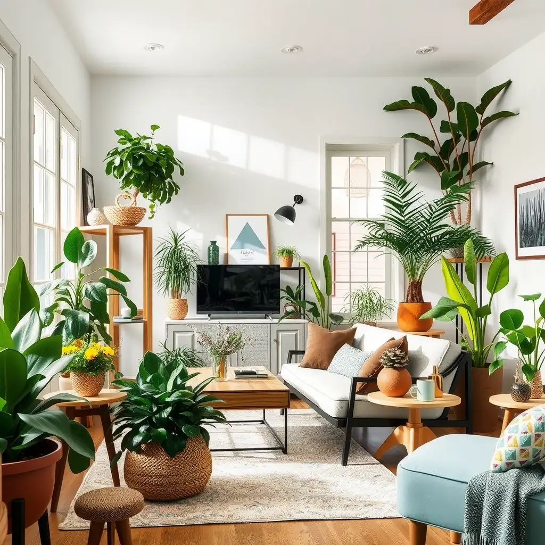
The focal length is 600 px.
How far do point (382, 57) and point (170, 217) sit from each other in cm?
253

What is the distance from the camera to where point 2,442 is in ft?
6.06

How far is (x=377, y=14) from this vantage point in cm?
454

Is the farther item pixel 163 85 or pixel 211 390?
pixel 163 85

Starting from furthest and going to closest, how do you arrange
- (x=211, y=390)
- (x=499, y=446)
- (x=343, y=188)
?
(x=343, y=188) > (x=211, y=390) > (x=499, y=446)

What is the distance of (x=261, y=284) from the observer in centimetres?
591

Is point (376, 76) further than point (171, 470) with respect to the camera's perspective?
Yes

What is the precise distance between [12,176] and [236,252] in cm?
278

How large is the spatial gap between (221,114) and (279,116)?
59cm

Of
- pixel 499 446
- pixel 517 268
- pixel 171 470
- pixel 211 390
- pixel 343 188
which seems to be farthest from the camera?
pixel 343 188

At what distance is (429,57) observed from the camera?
5520 mm

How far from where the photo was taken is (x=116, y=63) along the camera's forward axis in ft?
18.5

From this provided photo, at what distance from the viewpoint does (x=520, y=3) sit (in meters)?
4.30

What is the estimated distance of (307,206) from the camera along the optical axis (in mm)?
6133

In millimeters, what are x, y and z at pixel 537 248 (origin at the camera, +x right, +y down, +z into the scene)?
(2132, -190, 4852)

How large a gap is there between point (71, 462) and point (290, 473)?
1.48 meters

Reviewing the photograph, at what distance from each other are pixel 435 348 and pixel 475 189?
105 inches

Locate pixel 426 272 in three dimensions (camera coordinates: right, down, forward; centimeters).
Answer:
(148, 0, 584)

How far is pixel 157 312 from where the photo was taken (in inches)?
236

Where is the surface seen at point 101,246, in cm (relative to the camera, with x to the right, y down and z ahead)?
(-169, -26, 597)

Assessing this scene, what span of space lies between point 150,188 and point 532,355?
3.54 m

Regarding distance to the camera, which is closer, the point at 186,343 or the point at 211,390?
the point at 211,390

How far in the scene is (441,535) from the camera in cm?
276
